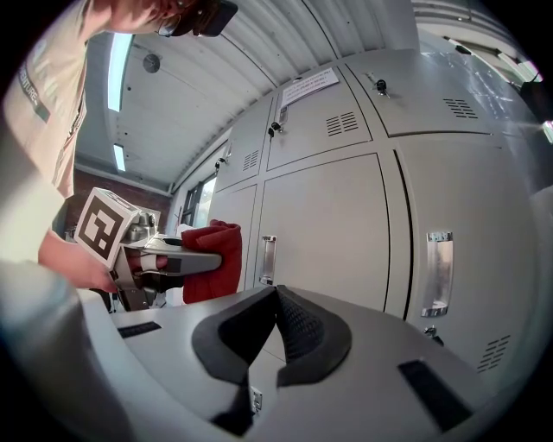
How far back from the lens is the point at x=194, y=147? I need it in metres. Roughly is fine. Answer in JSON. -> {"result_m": 2.11}
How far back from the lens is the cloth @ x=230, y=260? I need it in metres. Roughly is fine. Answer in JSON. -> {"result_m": 0.18}
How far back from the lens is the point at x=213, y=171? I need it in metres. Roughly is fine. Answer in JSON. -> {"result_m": 2.42}
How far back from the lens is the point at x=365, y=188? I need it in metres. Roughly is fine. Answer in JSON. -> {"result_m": 0.19}
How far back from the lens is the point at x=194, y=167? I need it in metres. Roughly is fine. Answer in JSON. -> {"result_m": 2.38}
